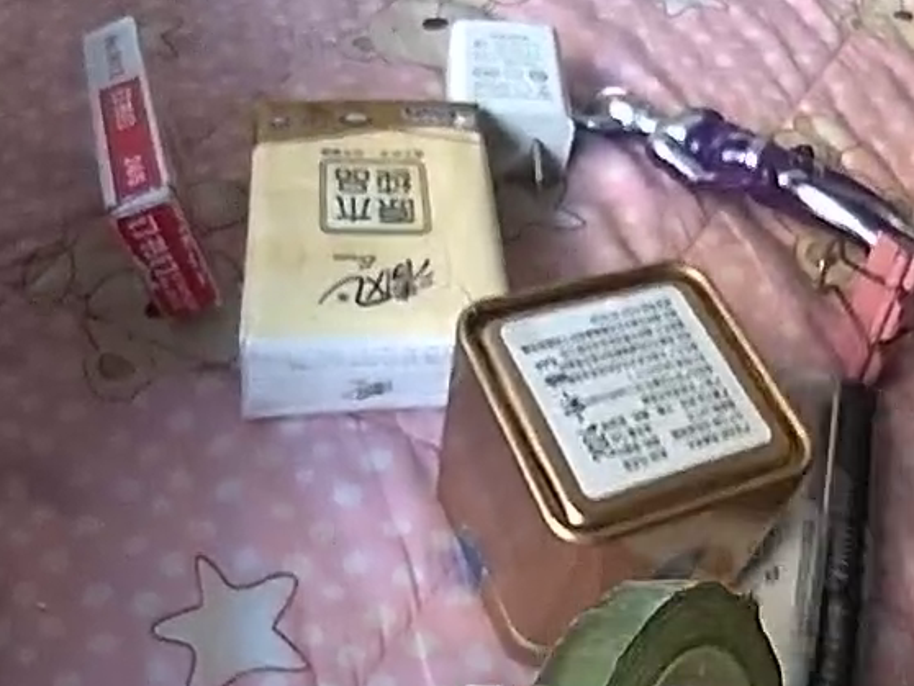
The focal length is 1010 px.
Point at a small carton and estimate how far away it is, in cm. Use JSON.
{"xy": [148, 179], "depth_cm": 17.9}
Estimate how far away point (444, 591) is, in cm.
18.6
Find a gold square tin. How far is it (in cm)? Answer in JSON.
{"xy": [631, 416], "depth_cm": 15.6}
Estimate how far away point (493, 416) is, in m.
0.153
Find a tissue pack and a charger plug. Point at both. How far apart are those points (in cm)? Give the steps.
Tissue pack: at (361, 261), depth ≈ 19.3 cm
Charger plug: at (511, 81), depth ≈ 24.1 cm
Offset across the image ≈ 6.2 cm
Depth offset = 24.1 - 19.3 = 4.8 cm
Distance = sqrt(offset across the image^2 + depth offset^2) = sqrt(6.2^2 + 4.8^2) = 7.8 cm
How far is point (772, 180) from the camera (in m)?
0.244
